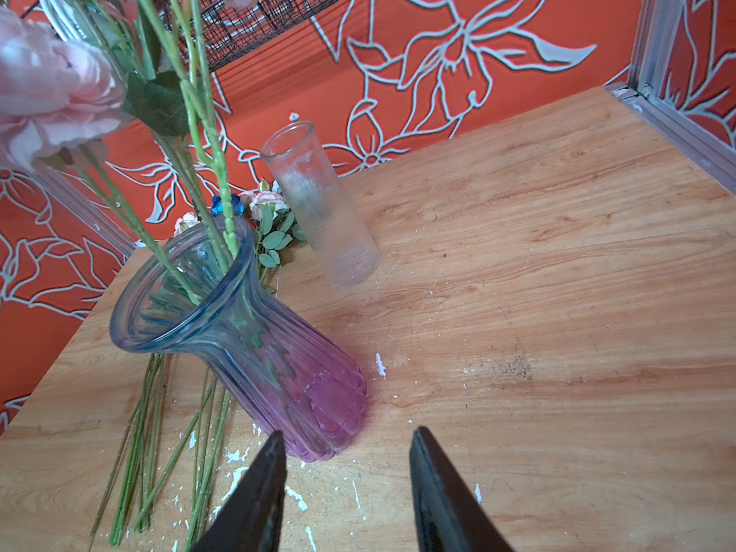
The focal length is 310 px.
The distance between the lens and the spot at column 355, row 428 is 30 cm.
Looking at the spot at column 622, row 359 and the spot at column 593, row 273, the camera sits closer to the spot at column 622, row 359.
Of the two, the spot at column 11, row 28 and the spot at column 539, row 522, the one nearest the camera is the spot at column 11, row 28.
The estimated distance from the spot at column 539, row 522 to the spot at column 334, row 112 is 61 cm.
